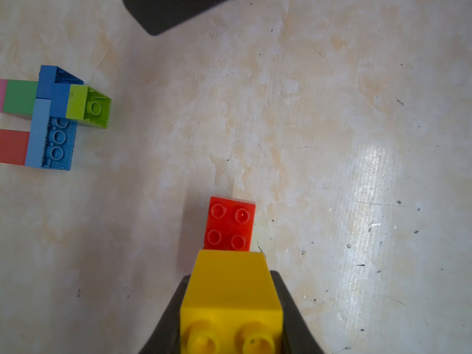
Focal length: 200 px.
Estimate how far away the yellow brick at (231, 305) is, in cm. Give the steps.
Actual size ~ 3.2 cm
Opposite edges: (181, 305), (280, 305)
Apparent size = 280 - 181 = 99 px
Depth = focal length * actual size / apparent size = 200 * 3.2 / 99 = 6.5 cm
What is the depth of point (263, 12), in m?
0.201
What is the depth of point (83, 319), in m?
0.213
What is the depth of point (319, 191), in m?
0.184
